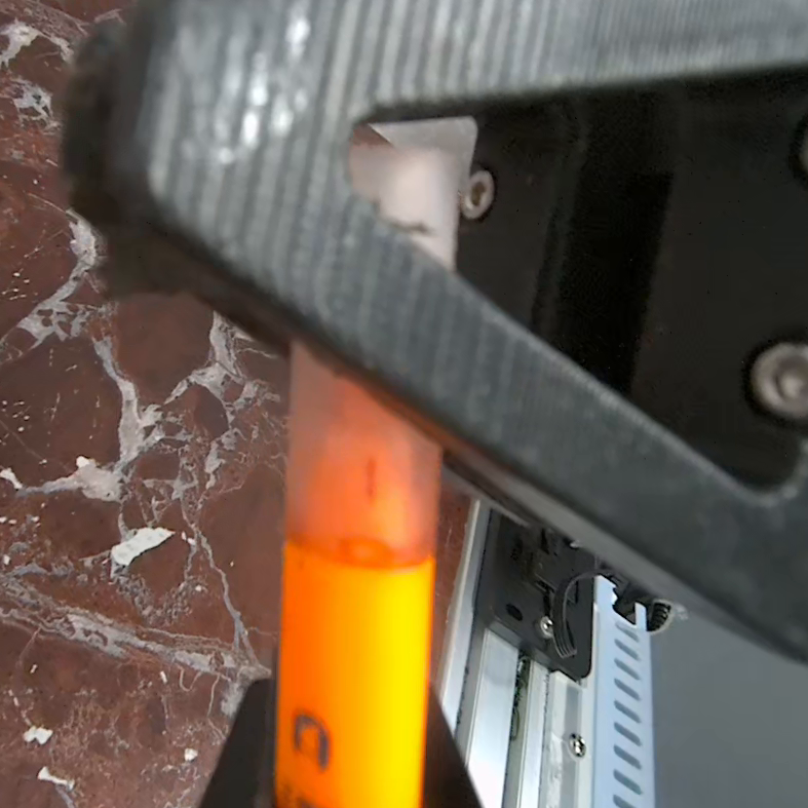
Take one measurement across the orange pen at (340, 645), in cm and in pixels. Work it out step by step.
Real size ≈ 1.4 cm
Endpoints: (281, 643), (429, 649)
Apparent size = √((429 - 281)² + (649 - 643)²) = 148 px
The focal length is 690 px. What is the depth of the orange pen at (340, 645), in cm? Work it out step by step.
Distance = focal length · real size / apparent size = 690 · 1.4 / 148 = 6.5 cm
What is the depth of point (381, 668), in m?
0.064
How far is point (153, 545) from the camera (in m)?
0.297
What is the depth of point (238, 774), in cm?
6.8
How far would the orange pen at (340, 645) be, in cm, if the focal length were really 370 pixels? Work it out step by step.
Distance = focal length · real size / apparent size = 370 · 1.4 / 148 = 3.5 cm
